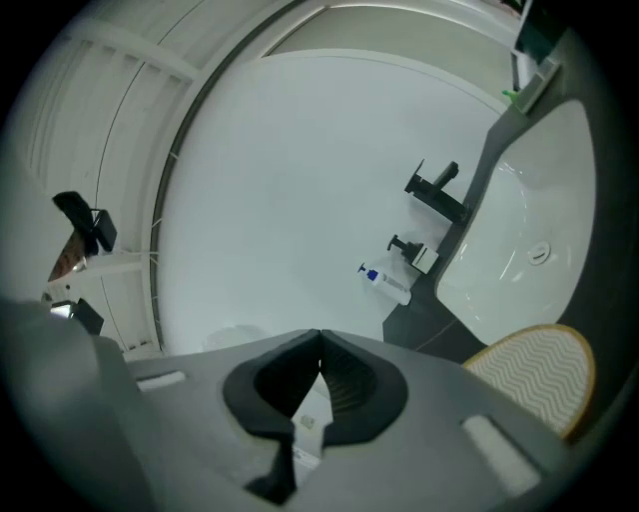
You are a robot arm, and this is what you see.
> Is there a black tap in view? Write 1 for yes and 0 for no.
1
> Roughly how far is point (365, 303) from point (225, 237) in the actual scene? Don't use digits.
seventy-one centimetres
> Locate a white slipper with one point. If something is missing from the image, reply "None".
None
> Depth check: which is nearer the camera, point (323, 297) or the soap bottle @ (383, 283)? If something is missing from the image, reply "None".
the soap bottle @ (383, 283)
